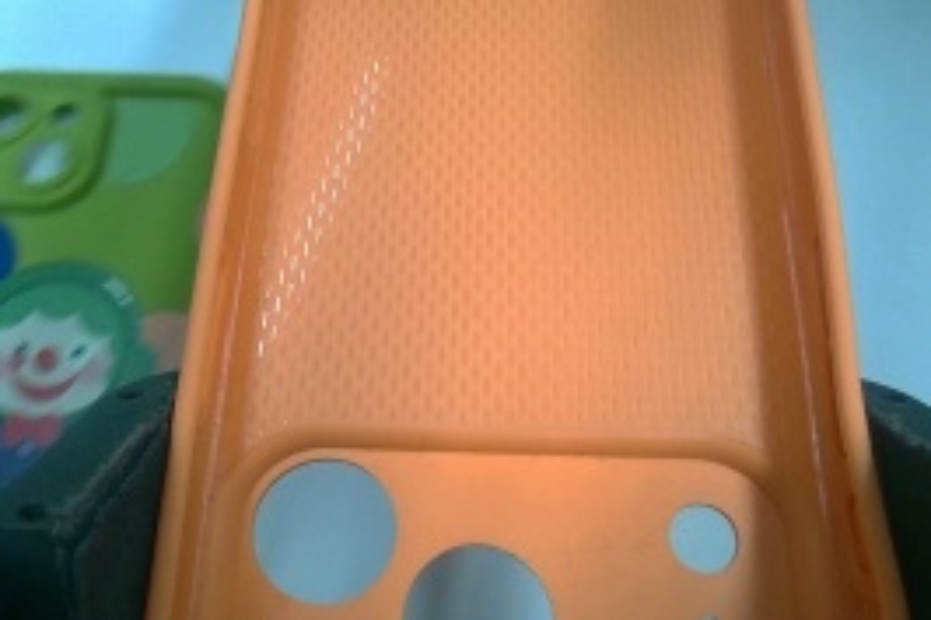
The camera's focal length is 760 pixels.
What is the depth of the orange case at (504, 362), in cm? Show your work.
Actual size ≈ 7.1 cm
Edges: (187, 362), (852, 362)
Size in pixels = 852 − 187 = 665 px
Distance from the camera = focal length × actual size ÷ size in pixels = 760 × 7.1 ÷ 665 = 8.1 cm
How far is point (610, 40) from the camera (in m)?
0.105
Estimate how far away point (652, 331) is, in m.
0.089
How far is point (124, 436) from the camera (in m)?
0.074
